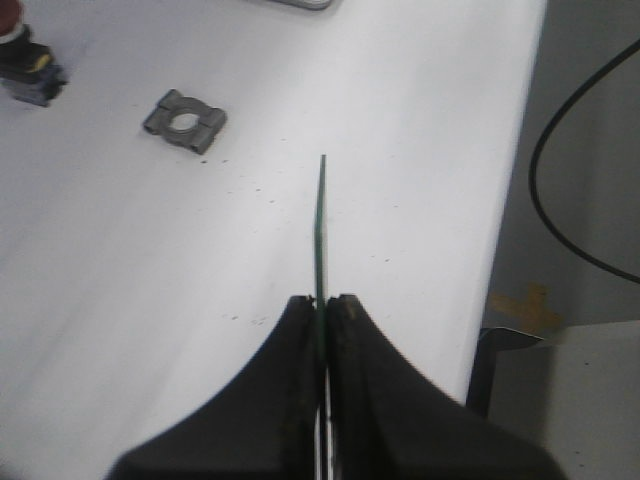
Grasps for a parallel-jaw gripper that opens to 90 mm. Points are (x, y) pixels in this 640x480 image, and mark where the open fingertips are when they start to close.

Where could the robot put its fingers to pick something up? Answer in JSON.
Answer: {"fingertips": [[144, 109], [229, 139]]}

